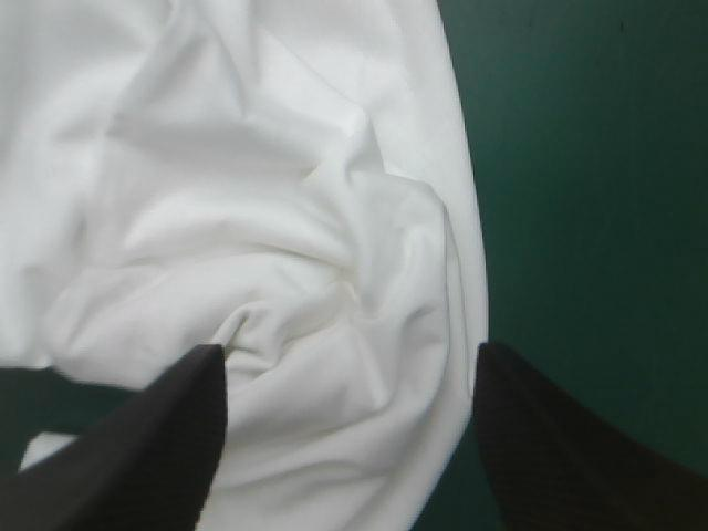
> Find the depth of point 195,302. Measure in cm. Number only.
21.3
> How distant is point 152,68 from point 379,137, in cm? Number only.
9.4
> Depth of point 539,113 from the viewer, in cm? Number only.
24.1
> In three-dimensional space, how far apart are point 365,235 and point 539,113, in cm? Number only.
9.4
